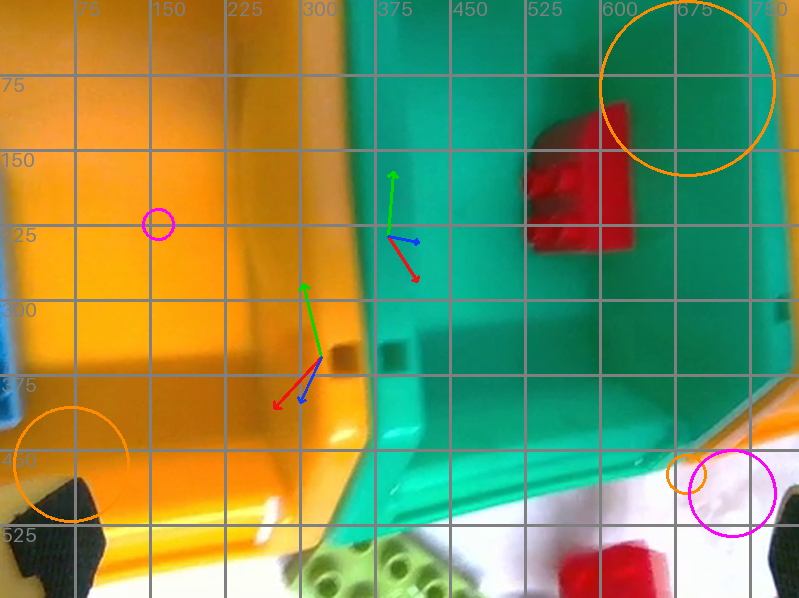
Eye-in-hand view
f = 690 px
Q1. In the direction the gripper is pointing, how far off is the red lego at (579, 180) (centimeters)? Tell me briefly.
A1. Around 13.7 centimeters forward.

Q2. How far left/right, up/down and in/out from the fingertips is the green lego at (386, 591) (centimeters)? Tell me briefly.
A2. 1.4 centimeters left, 11.4 centimeters down and 7.9 centimeters forward, relative to the hand.

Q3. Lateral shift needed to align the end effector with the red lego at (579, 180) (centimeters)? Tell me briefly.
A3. My estimate is 4.6 centimeters right.

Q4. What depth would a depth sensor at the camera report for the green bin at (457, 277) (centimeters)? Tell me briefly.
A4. I'd estimate 23.2 centimeters.

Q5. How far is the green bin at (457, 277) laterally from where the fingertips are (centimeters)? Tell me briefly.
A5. 0.8 centimeters right to line up with the green bin at (457, 277).

